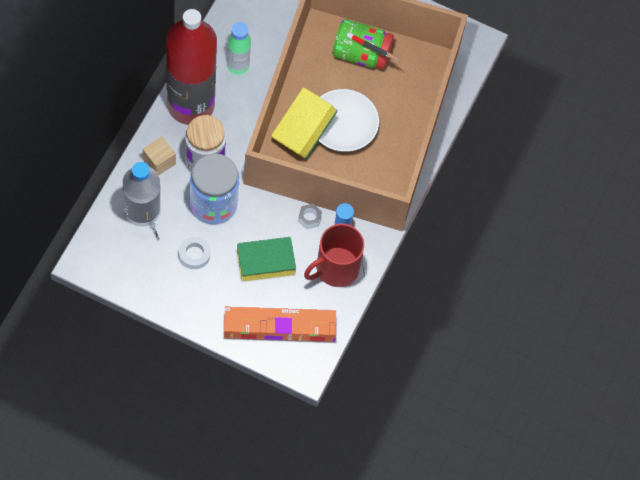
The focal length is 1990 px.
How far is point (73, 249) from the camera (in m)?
3.52
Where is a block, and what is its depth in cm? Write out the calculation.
Pixel: (159, 155)
Opposite edges: (150, 143), (167, 168)
Size in pixels = sqrt((167 - 150)**2 + (168 - 143)**2) = 30 px
Real size ~ 5.6 cm
Depth = focal length * real size / size in pixels = 1990 * 5.6 / 30 = 371.5 cm
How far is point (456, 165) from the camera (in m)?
4.33
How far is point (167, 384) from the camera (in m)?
4.08
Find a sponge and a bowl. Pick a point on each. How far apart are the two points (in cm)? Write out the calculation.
Sponge: at (266, 259), depth ~ 350.4 cm
Bowl: at (350, 121), depth ~ 365.6 cm
Gap across the image ~ 29.3 cm
Depth gap = 365.6 - 350.4 = 15.2 cm
Distance = sqrt(gap across the image**2 + depth gap**2) = sqrt(29.3**2 + 15.2**2) = 33.0 cm
